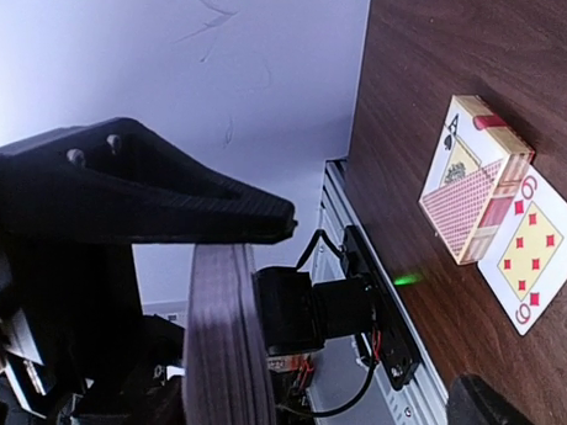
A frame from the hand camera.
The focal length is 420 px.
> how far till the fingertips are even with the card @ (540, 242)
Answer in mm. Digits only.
117
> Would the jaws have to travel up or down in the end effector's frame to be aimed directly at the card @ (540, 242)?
down
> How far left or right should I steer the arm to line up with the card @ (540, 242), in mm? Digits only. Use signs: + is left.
-123
